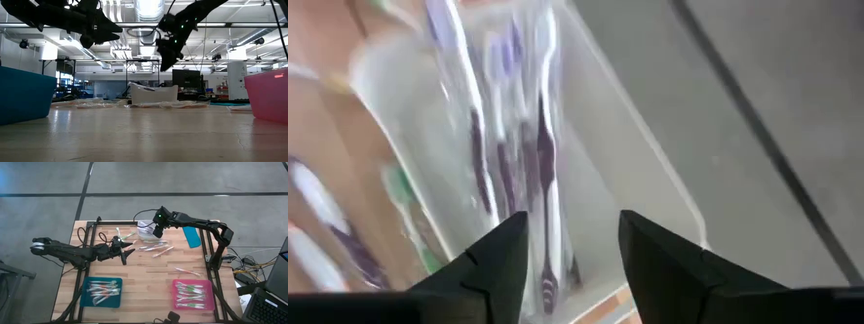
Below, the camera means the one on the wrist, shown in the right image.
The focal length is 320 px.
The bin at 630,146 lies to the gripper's right.
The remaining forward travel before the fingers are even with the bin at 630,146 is 0.104 m.
